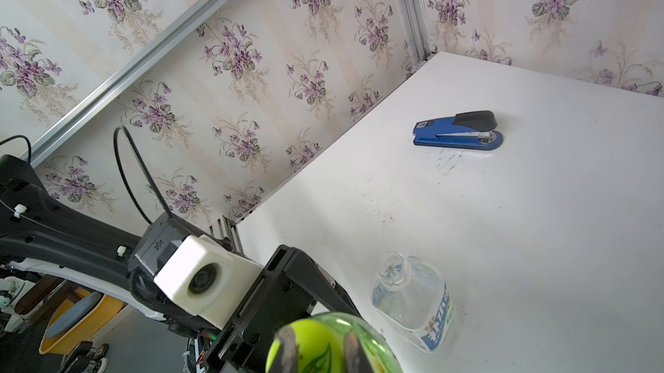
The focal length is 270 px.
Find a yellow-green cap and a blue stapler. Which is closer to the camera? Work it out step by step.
Yellow-green cap: at (322, 363), depth ≈ 9.0 cm
Blue stapler: at (465, 131), depth ≈ 49.1 cm
Compare the depths: 9.0 < 49.1
Closer to the camera: yellow-green cap
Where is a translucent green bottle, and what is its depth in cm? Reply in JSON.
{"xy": [319, 331], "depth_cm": 9.6}
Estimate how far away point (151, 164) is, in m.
0.649
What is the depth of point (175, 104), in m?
0.615
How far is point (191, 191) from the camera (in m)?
0.721
